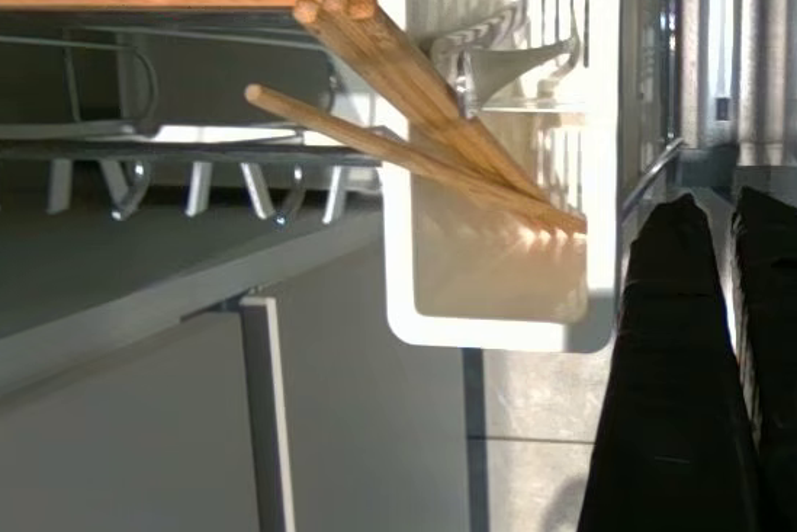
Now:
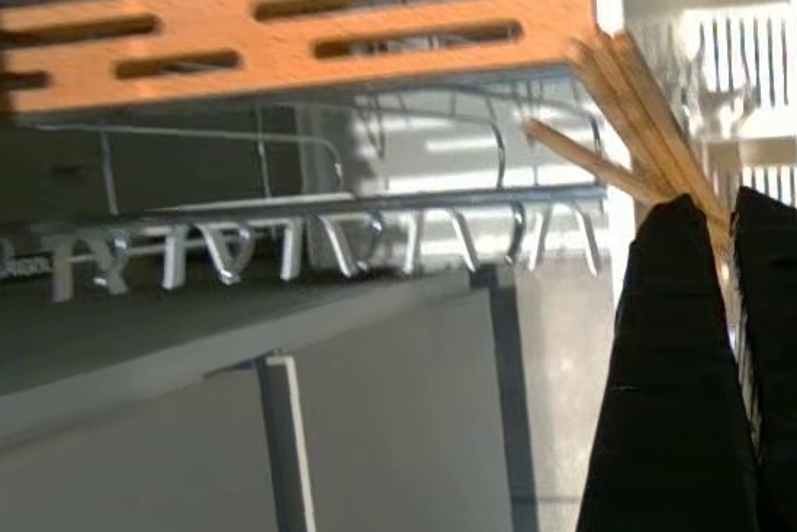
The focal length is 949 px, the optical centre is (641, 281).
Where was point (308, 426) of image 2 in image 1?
[287, 372]
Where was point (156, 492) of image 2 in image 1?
[135, 452]
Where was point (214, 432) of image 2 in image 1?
[194, 382]
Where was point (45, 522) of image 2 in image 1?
[19, 494]
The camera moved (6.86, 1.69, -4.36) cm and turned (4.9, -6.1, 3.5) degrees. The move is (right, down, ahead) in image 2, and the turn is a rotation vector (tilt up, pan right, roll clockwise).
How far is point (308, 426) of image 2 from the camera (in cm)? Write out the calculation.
Match in image 1: (287, 372)
Lens distortion: small
With the camera's turn undone = (287, 372) rotated by (-4.9, 6.1, -3.5) degrees = (403, 469)
Disparity in x = 403 - 308 = 95 px
Pixels from centre = 403 - 641 = -238 px
Depth = (focal length * move right - pixels from centre * move ahead) / disparity = (949 * 6.86 - (-238) * (-4.36)) / 95 = (6510.14 - 1037.68) / 95 = 5472.46 / 95 = 57.6 cm
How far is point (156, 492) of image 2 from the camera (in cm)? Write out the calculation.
Match in image 1: (135, 452)
Lens distortion: small
With the camera's turn undone = (135, 452) rotated by (-4.9, 6.1, -3.5) degrees = (263, 554)
Disparity in x = 263 - 156 = 107 px
Pixels from centre = 263 - 641 = -378 px
Depth = (focal length * move right - pixels from centre * move ahead) / disparity = (949 * 6.86 - (-378) * (-4.36)) / 107 = (6510.14 - 1648.08) / 107 = 4862.06 / 107 = 45.4 cm
